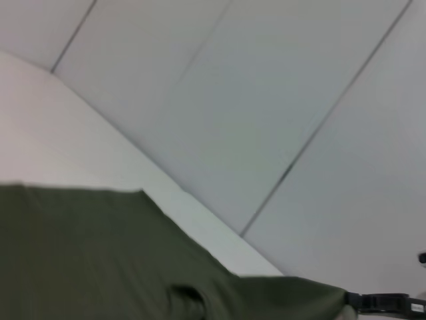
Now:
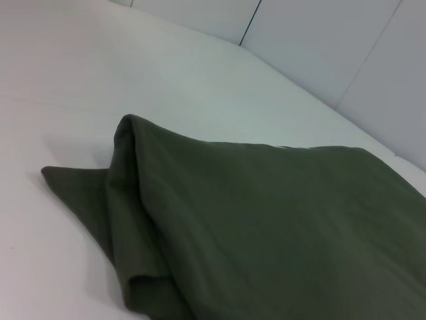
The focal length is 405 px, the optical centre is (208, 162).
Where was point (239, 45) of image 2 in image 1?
[50, 72]
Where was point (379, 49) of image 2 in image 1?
[173, 98]
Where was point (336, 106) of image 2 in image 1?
[137, 142]
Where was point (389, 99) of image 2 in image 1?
[179, 140]
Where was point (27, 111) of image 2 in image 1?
out of view
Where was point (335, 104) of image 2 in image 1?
[136, 140]
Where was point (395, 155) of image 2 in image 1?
[181, 188]
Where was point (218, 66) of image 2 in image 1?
[18, 90]
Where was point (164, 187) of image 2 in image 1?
out of view
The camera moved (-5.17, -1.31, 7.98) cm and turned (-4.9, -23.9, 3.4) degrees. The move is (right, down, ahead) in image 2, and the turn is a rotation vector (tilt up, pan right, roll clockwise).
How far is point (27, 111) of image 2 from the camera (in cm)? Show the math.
In image 1: out of view, so can't triangulate
Estimated depth ≈ 35.4 cm
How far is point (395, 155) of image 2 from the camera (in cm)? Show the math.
In image 1: (181, 188)
Lens distortion: small
Corrected for the turn = (181, 188) rotated by (4.9, 23.9, -3.4) degrees = (357, 150)
Shift in x = 357 − 395 = -38 px
Pixels from centre = 357 − 208 = 149 px
Depth = (focal length × move right − pixels from centre × move ahead) / shift = (405 × (-5.17) − 149 × 7.98) / (-38) = (-2093.85 − 1189.02) / (-38) = -3282.87 / (-38) = 86.4 cm
